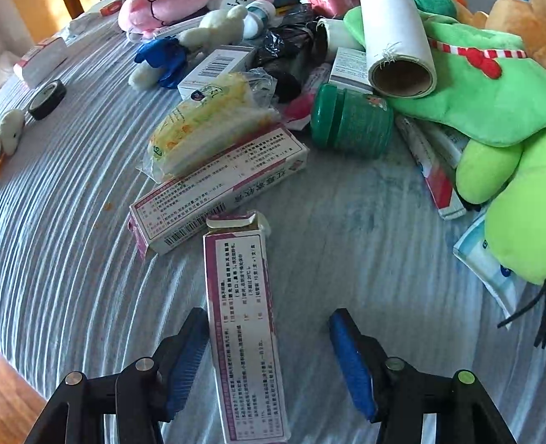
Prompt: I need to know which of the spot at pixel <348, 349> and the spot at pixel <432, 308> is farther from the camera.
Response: Depth comparison of the spot at pixel <348, 349> and the spot at pixel <432, 308>: the farther is the spot at pixel <432, 308>.

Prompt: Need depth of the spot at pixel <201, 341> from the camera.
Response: The depth at the spot at pixel <201, 341> is 97 millimetres.

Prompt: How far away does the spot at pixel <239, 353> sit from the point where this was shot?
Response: The distance between the camera and the spot at pixel <239, 353> comes out to 94 millimetres.

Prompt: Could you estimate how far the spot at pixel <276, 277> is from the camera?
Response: The spot at pixel <276, 277> appears at a camera distance of 139 millimetres.

